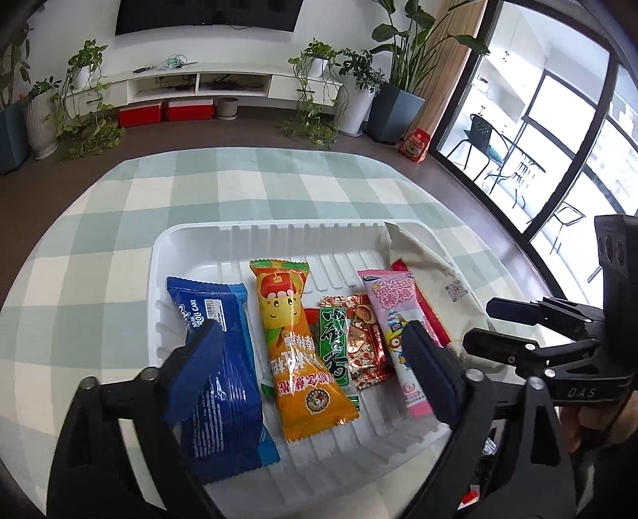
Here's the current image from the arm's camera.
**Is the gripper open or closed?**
It is open.

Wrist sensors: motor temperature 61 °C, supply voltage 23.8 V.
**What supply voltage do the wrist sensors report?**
The supply voltage is 23.8 V.

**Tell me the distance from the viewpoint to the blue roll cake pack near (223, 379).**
about 12.3 cm

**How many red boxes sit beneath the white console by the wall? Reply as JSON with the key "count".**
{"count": 2}

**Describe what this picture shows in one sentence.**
A black gripper reaches over a white ribbed tray of colourful snack packets on a table with a checkered cloth, in a room with potted plants and large glass doors.

